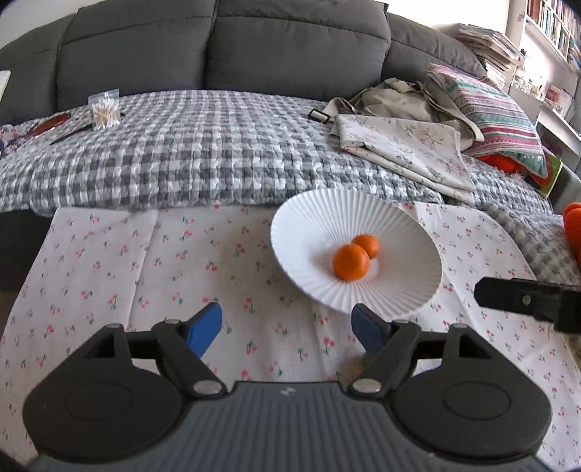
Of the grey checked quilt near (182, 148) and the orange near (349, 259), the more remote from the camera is the grey checked quilt.
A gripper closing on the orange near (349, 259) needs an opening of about 4.0 cm.
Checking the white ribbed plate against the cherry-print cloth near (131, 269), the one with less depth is the cherry-print cloth.
